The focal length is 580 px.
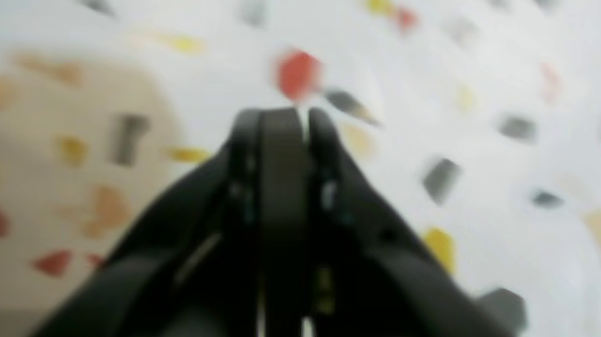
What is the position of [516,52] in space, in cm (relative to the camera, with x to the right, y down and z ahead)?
(5.7, -3.1, 15.6)

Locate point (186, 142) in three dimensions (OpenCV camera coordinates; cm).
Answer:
(-3.0, -0.7, 15.3)

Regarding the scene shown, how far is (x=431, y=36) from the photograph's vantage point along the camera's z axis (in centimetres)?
15.6

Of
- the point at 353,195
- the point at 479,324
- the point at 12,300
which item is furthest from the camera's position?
the point at 12,300

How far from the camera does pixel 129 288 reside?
7.4 cm

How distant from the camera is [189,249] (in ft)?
0.273

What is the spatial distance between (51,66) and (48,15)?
0.014 metres

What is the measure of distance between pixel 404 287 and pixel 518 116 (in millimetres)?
97

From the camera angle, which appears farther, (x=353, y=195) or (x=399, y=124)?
(x=399, y=124)

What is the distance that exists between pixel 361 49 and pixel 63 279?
100mm

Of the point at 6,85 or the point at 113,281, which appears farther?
the point at 6,85

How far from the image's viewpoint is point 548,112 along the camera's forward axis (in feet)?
0.512

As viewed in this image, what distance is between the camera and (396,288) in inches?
2.98

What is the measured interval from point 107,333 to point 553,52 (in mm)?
136

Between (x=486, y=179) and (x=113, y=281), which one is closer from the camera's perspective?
(x=113, y=281)

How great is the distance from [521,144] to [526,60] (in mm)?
22

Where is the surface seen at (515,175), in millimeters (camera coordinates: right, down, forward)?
(57, 2, 156)

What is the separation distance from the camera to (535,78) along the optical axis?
0.156m

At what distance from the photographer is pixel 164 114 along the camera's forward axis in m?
0.154

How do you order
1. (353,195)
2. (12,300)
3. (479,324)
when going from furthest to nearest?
(12,300) → (353,195) → (479,324)

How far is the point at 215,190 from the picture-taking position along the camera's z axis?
0.094 metres

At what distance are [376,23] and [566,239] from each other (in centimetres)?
7.6

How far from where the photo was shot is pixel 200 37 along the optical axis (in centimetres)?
15.4
